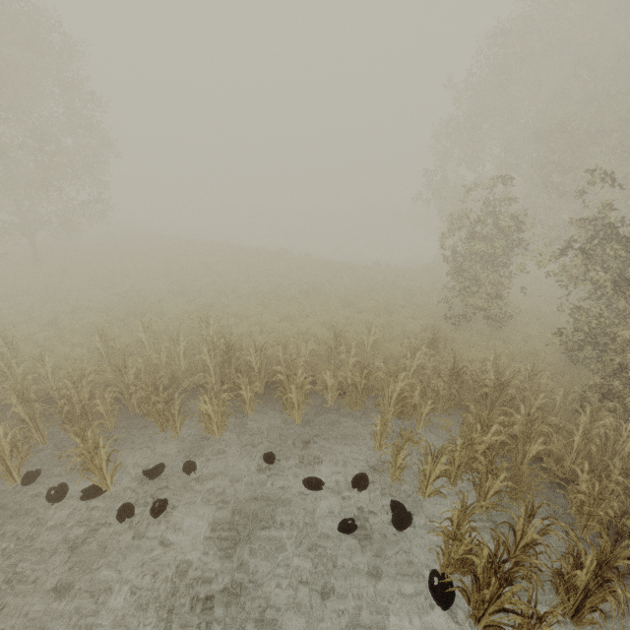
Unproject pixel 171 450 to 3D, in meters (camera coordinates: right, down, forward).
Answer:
(-3.45, 3.26, 7.59)

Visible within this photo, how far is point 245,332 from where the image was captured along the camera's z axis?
11.8 m

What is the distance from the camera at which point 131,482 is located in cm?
680

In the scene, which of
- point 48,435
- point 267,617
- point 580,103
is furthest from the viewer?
point 580,103

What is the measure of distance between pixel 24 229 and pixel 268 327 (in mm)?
17846

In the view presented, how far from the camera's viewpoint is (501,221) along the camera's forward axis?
1012cm

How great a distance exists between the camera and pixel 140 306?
14.1m

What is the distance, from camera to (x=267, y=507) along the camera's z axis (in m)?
6.41

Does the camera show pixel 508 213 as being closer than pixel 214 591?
No

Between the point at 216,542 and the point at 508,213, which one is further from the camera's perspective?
the point at 508,213

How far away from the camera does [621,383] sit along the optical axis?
7758mm

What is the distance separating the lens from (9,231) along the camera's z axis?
64.2 ft

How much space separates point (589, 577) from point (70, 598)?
7.81 meters

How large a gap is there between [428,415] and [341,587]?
4874 millimetres

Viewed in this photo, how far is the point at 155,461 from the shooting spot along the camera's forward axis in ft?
24.0

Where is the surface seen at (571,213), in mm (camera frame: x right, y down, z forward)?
(16408, -6519, 20156)

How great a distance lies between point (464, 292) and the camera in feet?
40.7

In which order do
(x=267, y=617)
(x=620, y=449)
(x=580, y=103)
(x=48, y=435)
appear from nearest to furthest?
(x=267, y=617) < (x=620, y=449) < (x=48, y=435) < (x=580, y=103)

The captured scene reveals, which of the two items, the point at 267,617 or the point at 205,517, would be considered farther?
the point at 205,517

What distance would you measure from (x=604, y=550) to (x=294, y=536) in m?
4.70

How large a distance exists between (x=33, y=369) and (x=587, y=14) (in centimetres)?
2810

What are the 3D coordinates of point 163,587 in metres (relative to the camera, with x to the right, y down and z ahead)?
(-2.48, 4.47, 5.17)
